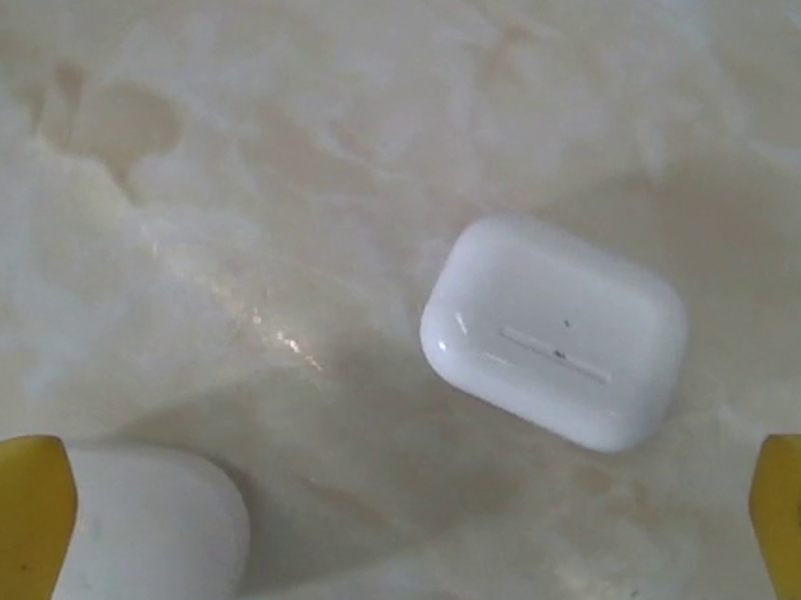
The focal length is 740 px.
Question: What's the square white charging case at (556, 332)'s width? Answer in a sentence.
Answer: The square white charging case at (556, 332) has a width of 6 centimetres.

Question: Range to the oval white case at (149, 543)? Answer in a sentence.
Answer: From where the picture was taken, the oval white case at (149, 543) is about 15 centimetres away.

